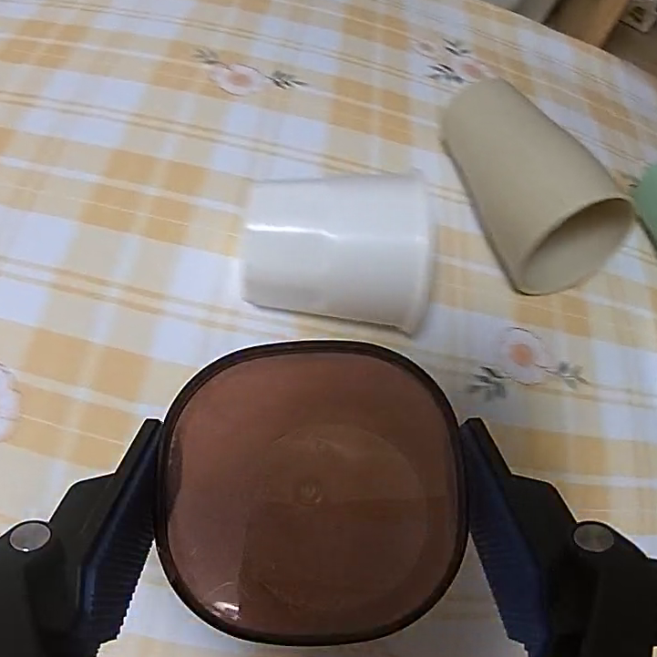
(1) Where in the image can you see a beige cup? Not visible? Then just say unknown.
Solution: (538, 192)
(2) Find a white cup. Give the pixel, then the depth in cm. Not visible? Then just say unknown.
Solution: (338, 251), 19.8cm
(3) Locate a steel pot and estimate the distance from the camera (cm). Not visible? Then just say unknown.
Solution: unknown
